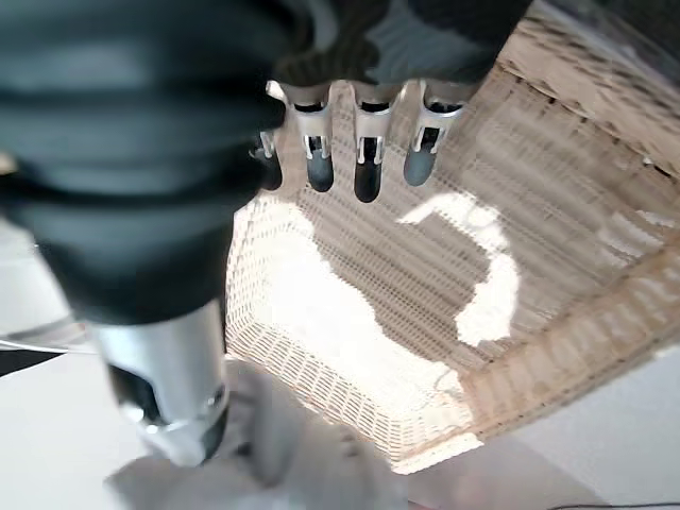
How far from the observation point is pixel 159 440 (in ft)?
0.258

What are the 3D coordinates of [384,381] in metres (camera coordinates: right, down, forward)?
(0.074, 0.135, 0.410)

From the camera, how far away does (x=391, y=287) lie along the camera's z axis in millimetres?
347

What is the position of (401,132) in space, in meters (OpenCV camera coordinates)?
(0.063, -0.113, 0.272)

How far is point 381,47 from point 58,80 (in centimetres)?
5.8

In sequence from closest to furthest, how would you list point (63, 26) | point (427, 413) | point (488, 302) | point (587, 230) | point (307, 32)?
point (63, 26), point (307, 32), point (587, 230), point (488, 302), point (427, 413)

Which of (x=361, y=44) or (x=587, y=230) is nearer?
(x=361, y=44)

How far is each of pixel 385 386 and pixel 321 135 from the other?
341 millimetres

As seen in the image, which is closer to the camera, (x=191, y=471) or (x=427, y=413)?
(x=191, y=471)

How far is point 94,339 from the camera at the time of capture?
6.8 centimetres

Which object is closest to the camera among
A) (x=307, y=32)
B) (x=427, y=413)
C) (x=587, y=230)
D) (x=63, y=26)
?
(x=63, y=26)

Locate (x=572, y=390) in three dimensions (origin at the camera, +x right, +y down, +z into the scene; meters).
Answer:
(0.203, 0.097, 0.275)

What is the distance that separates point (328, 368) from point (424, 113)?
0.352m

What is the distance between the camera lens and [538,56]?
0.650 feet

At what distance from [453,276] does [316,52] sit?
287mm

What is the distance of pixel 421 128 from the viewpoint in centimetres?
13.6

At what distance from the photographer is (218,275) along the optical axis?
0.069 meters

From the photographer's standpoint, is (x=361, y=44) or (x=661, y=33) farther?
(x=661, y=33)

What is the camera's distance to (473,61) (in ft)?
0.257

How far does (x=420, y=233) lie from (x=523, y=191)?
0.086 metres

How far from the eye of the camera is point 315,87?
100mm

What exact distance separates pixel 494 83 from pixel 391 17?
0.223m

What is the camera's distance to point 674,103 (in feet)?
0.553
